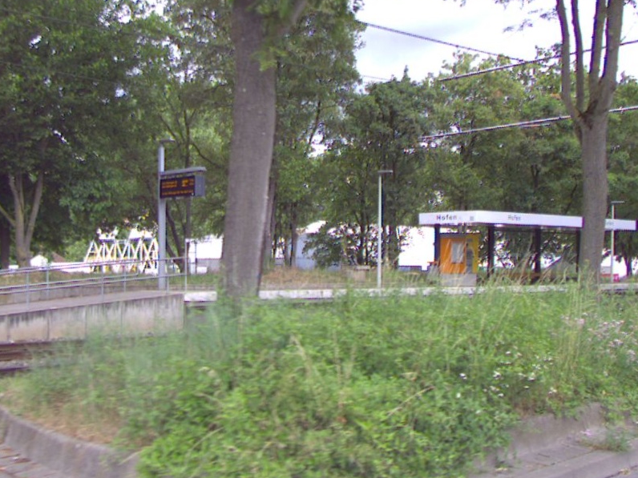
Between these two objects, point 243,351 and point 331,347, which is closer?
point 243,351

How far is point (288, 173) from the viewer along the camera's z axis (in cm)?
2701

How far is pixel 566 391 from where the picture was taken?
744cm

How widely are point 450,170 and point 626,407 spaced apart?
29922 millimetres

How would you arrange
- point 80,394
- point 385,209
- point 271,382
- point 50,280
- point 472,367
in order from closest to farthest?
1. point 271,382
2. point 80,394
3. point 472,367
4. point 50,280
5. point 385,209

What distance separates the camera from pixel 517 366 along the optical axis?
21.3 ft

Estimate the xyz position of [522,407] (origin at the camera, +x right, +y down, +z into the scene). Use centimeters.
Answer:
(164, 134, 679)

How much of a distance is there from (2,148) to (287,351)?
1744 cm

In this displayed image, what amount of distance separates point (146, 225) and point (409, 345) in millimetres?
29861

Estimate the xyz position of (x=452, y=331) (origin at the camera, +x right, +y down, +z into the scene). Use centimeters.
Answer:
(111, 76, 700)

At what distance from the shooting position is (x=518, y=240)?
41799mm

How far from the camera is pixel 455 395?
5838 millimetres

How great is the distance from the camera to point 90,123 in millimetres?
26072

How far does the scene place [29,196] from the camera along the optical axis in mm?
22845

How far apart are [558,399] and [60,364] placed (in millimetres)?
4290

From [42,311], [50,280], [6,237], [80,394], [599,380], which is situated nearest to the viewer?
[80,394]

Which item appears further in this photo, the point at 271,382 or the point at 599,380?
the point at 599,380

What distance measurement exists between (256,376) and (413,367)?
1.33m

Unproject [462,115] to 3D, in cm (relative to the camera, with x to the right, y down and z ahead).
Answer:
(624, -526, 3725)

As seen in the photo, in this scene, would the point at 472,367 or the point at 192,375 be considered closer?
the point at 192,375

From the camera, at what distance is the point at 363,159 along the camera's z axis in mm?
37841

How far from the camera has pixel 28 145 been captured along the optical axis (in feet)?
77.4

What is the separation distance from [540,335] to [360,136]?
29.3 m
